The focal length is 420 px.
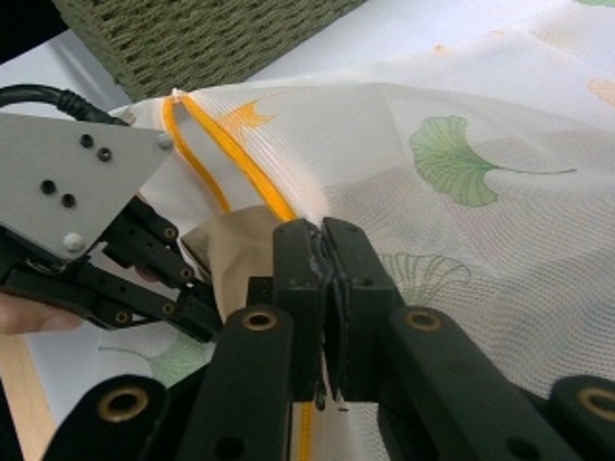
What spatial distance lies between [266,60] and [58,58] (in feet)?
0.705

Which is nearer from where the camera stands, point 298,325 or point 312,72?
point 298,325

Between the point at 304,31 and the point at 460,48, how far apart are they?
0.125 m

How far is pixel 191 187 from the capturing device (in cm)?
28.9

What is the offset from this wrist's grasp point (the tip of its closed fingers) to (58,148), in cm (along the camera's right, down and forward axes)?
(-8.3, -3.3, 1.9)

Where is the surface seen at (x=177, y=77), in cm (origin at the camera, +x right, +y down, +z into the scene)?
(-9.9, -11.6, 31.1)

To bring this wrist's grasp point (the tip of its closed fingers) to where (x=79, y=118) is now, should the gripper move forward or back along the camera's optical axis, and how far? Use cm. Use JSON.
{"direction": "forward", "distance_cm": 4.8}

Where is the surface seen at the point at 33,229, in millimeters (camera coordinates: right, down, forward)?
(-86, 0, 124)

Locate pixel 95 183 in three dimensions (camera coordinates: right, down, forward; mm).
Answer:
(-72, -16, 137)

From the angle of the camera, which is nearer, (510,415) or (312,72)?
(510,415)

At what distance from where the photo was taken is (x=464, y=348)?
6.6 cm

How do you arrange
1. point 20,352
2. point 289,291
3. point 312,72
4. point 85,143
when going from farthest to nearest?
point 312,72, point 20,352, point 85,143, point 289,291

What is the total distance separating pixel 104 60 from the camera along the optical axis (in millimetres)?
337

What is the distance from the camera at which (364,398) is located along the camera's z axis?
8.1 cm

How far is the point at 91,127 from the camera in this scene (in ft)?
0.455

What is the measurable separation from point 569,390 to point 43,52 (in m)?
0.495

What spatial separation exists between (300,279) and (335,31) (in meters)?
0.331

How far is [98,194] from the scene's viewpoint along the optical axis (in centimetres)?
13.8

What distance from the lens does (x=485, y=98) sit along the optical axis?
0.296 meters

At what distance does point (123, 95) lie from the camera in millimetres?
352

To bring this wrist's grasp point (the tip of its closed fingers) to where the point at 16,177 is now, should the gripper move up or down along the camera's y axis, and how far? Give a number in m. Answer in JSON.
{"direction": "up", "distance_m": 0.023}

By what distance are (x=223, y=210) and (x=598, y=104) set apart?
25.6 cm

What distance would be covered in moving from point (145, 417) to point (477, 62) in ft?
1.100

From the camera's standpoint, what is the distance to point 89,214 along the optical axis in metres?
0.135

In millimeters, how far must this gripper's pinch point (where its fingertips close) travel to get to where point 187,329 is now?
122

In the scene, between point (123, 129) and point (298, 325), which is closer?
point (298, 325)

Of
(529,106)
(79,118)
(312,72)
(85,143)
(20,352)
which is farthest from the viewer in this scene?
(312,72)
